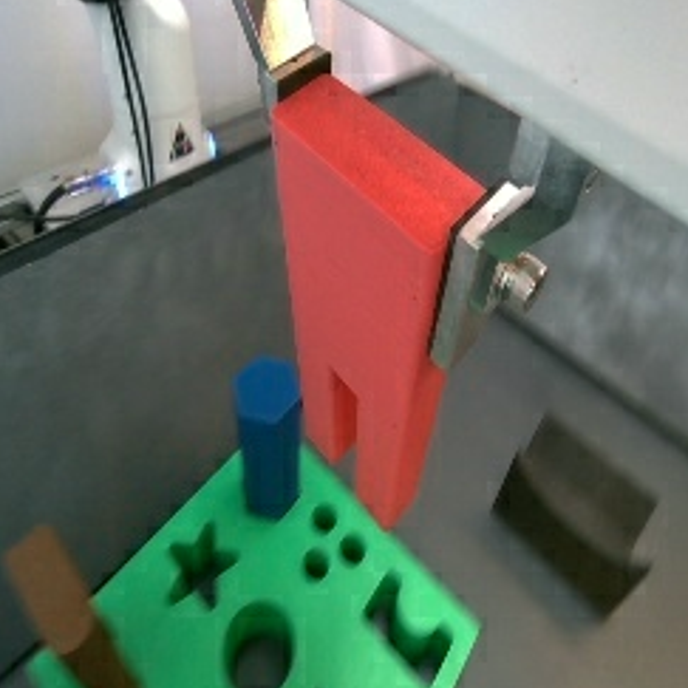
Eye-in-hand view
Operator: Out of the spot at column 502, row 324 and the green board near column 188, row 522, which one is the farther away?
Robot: the spot at column 502, row 324
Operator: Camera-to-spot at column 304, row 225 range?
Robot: 0.149 m
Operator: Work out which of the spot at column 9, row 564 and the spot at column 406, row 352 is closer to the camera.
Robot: the spot at column 406, row 352
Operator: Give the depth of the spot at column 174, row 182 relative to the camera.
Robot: 0.462 m
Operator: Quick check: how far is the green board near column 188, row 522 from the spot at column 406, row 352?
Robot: 0.295 m
